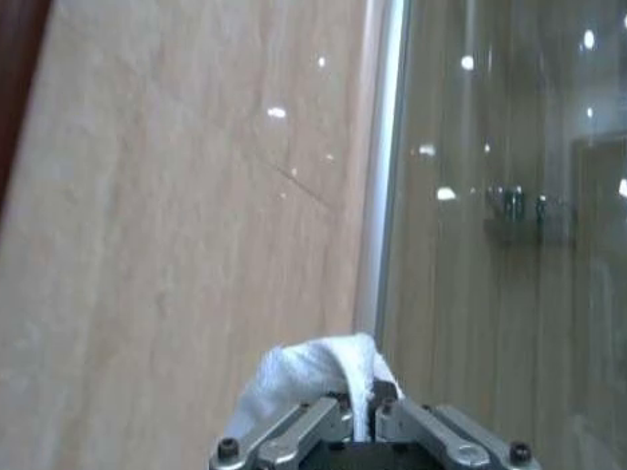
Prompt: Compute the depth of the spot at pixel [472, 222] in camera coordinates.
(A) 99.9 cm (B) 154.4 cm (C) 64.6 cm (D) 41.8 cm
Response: C

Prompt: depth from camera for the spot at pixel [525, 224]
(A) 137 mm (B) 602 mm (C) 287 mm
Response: B

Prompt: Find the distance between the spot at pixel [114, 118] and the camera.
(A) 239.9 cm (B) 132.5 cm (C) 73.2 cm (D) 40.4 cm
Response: D

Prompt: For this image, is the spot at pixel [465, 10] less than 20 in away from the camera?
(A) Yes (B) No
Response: B

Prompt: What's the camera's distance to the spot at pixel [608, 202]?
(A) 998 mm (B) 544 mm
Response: B

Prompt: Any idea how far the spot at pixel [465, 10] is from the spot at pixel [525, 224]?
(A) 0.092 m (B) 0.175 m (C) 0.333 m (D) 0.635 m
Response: C

